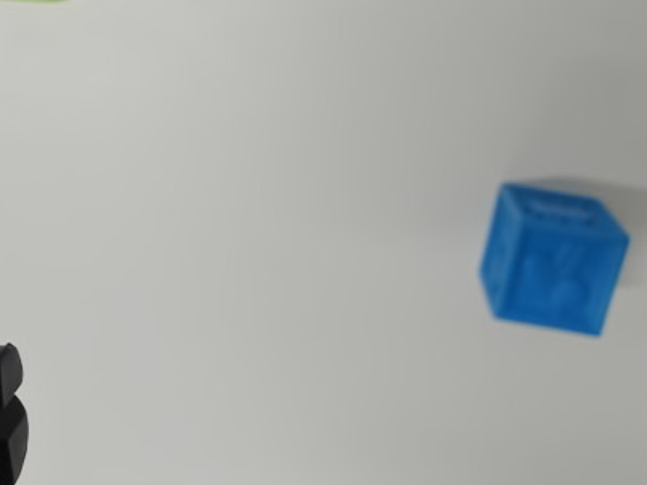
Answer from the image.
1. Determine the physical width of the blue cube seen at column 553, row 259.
6.8 cm
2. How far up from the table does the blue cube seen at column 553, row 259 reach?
4.9 cm
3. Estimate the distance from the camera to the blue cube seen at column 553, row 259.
39.1 cm
